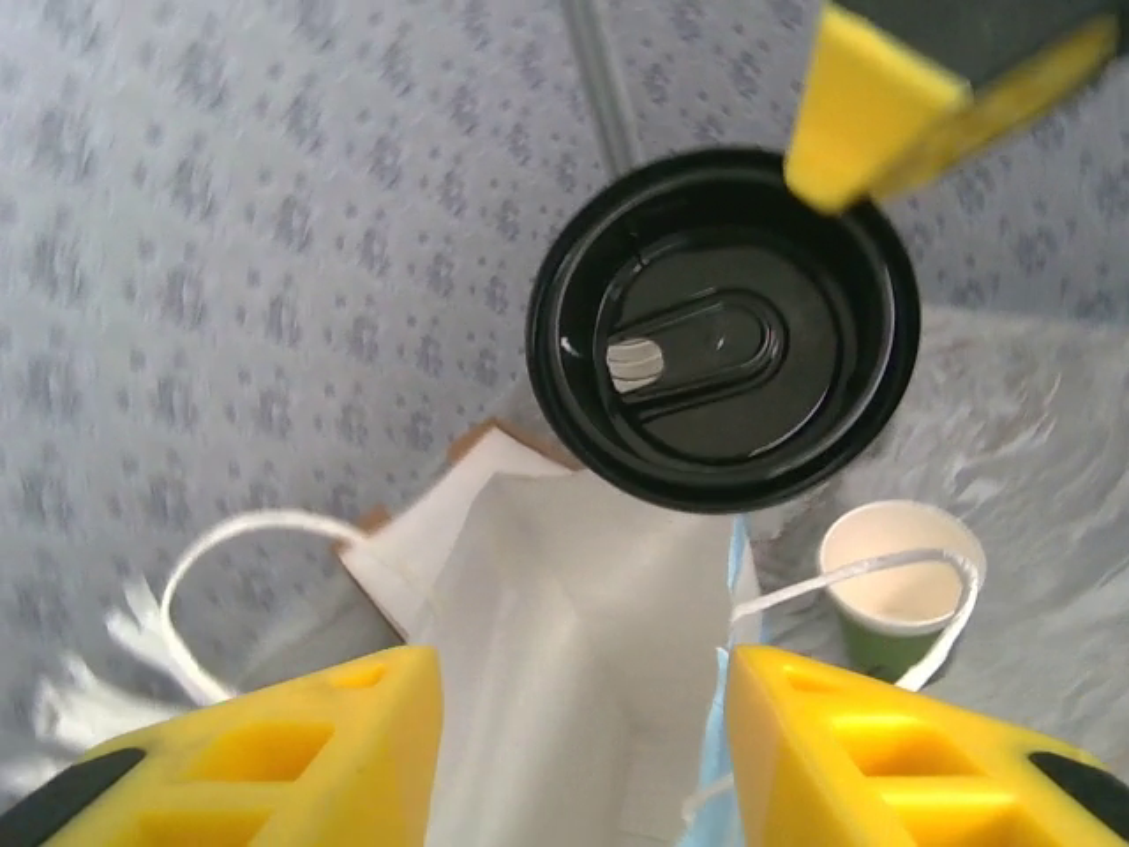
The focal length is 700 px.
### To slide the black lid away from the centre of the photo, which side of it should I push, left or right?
left

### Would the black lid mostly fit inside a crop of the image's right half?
yes

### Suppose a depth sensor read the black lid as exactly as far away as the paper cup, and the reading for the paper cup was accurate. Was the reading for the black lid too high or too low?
too high

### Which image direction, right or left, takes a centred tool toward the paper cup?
right

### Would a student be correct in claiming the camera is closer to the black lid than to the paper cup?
yes

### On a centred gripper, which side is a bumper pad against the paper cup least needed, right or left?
left

